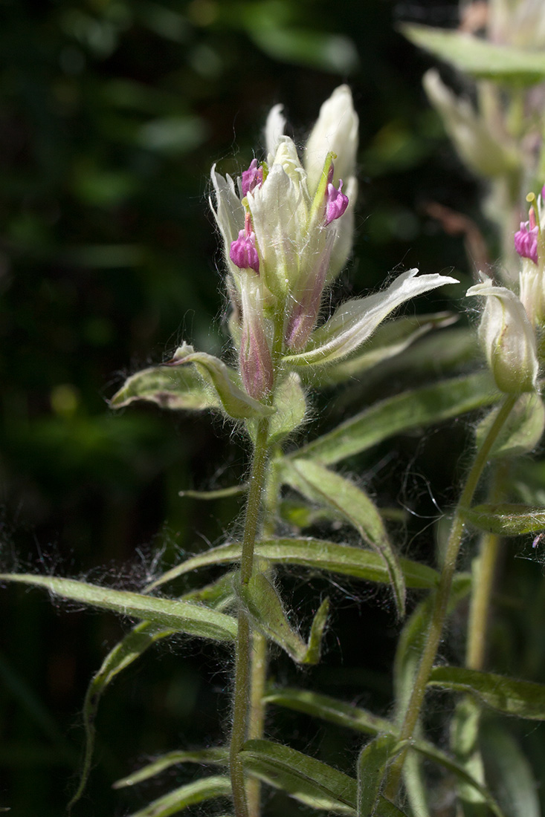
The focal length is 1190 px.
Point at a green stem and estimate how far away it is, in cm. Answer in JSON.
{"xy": [444, 594], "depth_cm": 18.5}
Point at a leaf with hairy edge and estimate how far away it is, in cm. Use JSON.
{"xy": [311, 561], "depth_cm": 18.2}
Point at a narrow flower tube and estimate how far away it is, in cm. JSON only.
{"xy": [507, 339], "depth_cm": 17.7}
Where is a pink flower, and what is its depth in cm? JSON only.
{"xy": [245, 248], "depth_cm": 16.9}
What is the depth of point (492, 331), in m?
0.181
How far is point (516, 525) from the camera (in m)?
0.173
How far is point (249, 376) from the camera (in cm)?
17.0
